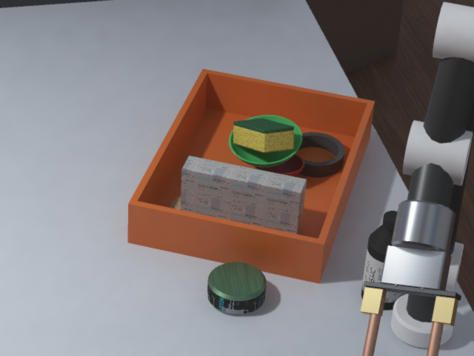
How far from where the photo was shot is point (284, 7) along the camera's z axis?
2.788 metres

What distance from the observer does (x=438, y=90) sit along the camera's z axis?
1718mm

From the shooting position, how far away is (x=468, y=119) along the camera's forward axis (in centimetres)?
177.1

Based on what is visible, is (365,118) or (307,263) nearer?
(307,263)

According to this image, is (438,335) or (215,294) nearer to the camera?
(438,335)

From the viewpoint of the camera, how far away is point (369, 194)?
2313 mm

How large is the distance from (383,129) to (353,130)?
115.4 cm

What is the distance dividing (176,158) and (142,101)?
0.635 ft

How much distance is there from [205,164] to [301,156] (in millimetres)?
245

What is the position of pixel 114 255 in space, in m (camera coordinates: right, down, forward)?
(-0.185, 0.117, 2.158)

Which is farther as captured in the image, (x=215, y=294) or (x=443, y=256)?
(x=215, y=294)

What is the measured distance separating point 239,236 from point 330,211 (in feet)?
0.475

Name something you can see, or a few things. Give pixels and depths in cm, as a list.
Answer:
- box (243, 194): 217.6 cm
- can (236, 288): 205.9 cm

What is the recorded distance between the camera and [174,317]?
2.054 metres

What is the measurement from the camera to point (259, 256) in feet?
6.990

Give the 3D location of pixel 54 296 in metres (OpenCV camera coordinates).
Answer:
(-0.265, 0.171, 2.077)

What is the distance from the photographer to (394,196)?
2314 mm

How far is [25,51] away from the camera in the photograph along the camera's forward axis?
2.609 metres
